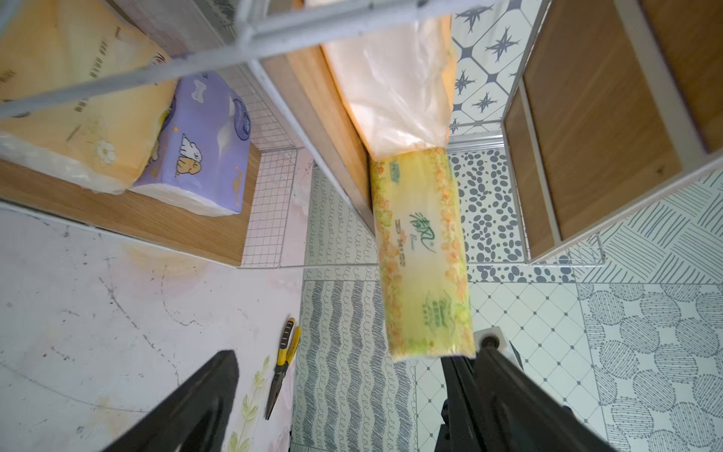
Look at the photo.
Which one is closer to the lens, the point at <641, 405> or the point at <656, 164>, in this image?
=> point at <656, 164>
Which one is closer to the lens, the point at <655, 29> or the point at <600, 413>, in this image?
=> point at <655, 29>
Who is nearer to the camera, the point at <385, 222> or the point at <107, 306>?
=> point at <385, 222>
